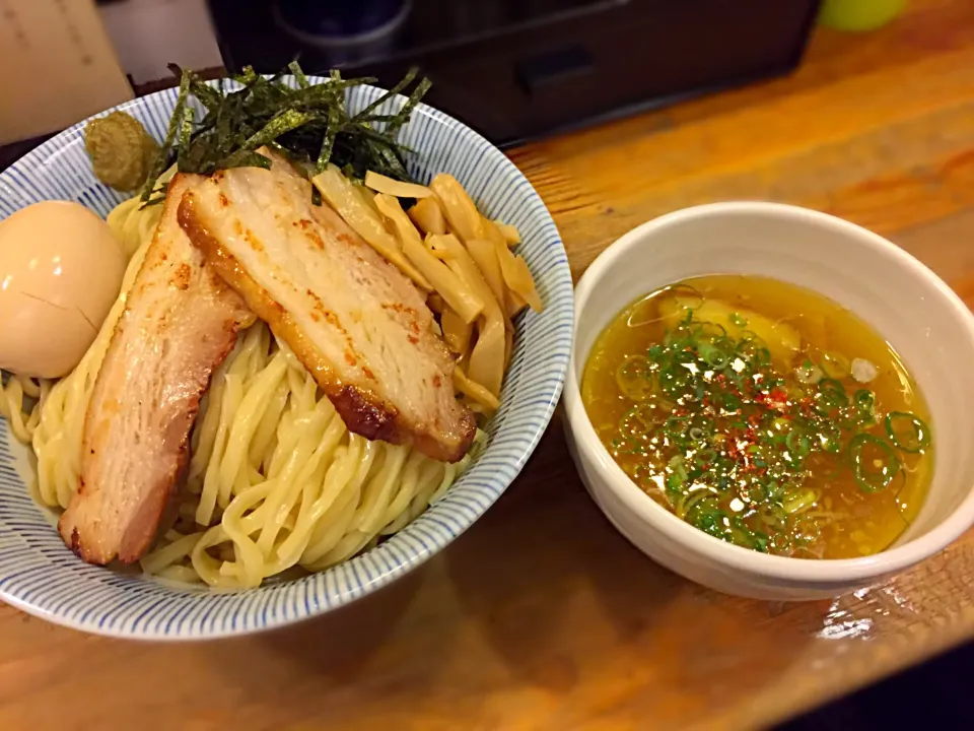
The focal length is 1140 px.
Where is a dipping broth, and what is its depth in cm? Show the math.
Pixel: (764, 415)
Edges: (600, 339), (925, 491)
Size in the image = √((925 - 600)² + (491 - 339)²) = 359 px
Physical size ≈ 12.1 cm
Distance = focal length · physical size / size in the image = 1140 · 12.1 / 359 = 38.4 cm
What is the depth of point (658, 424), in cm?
38.3
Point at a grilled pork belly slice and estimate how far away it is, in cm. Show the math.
Pixel: (150, 394)
Edges: (98, 561), (202, 178)
Size in the image = √((202 - 98)² + (561 - 178)²) = 397 px
Physical size ≈ 12.1 cm
Distance = focal length · physical size / size in the image = 1140 · 12.1 / 397 = 34.7 cm
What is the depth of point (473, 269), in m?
0.373
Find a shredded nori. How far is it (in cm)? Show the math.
Pixel: (282, 126)
Edges: (166, 132), (408, 120)
Size in the image = √((408 - 166)² + (132 - 120)²) = 242 px
Physical size ≈ 8.2 cm
Distance = focal length · physical size / size in the image = 1140 · 8.2 / 242 = 38.6 cm
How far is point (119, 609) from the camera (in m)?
0.319
